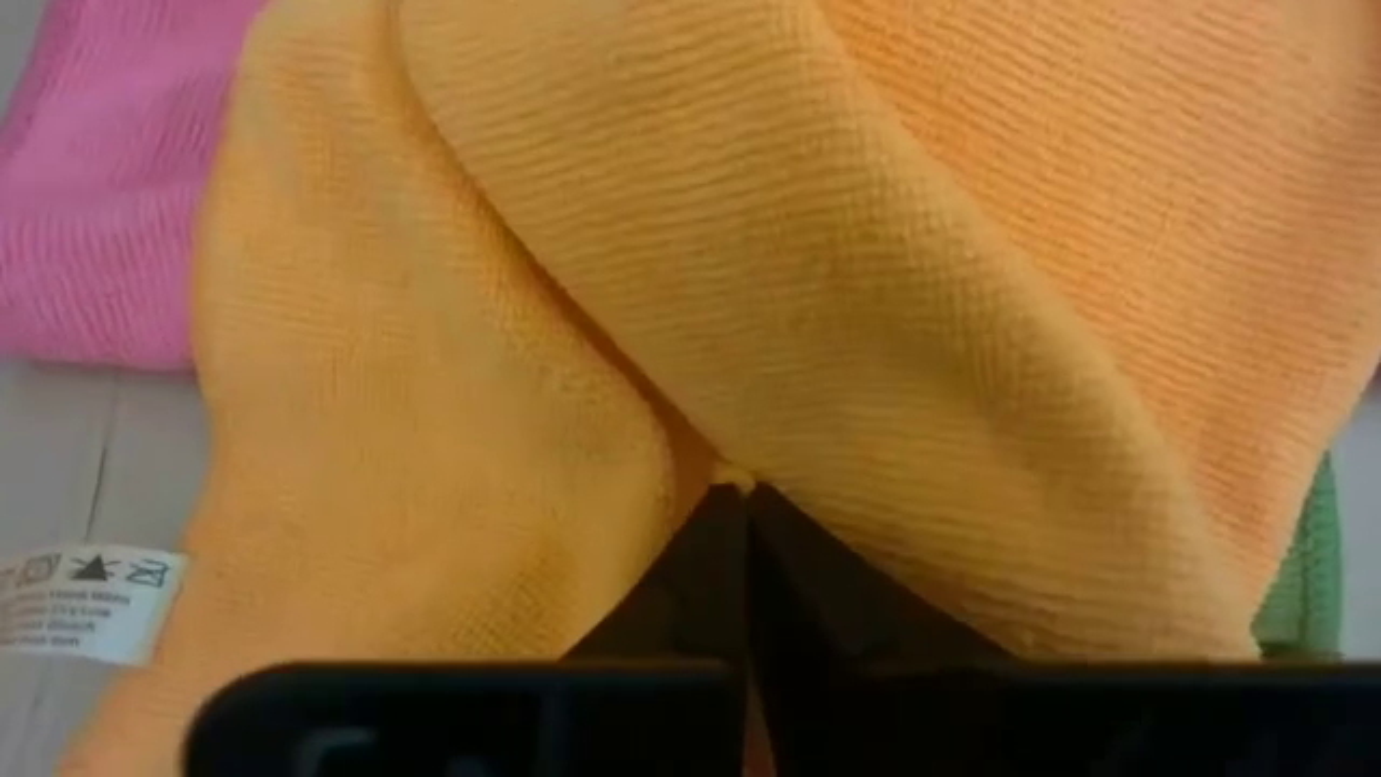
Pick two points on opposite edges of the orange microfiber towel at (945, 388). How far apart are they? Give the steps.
Real size ≈ 19.2 cm
Endpoints: (203, 388), (1360, 388)
Size in the image = 1360 − 203 = 1157 px
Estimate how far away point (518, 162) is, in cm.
10.3
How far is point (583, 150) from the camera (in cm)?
9.8
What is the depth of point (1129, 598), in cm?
8.4
